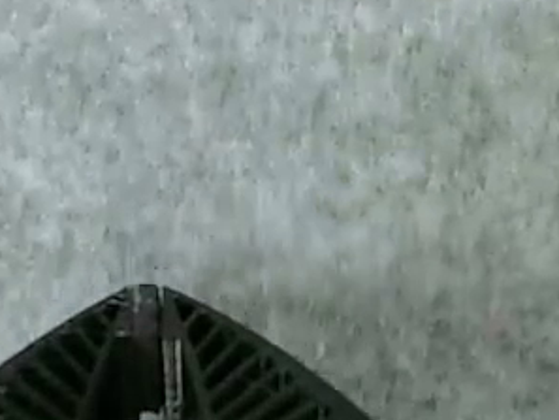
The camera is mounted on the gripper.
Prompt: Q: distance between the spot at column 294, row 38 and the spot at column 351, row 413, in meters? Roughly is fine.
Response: Roughly 0.07 m.

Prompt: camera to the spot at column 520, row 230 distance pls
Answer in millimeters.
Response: Its depth is about 142 mm.

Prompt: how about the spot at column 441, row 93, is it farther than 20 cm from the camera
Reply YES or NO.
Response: NO

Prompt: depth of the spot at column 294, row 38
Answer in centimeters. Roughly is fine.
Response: 14 cm or so.

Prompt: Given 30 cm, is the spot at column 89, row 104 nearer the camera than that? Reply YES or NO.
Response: YES

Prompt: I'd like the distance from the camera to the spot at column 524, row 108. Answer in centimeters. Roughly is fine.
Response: Approximately 14 cm.

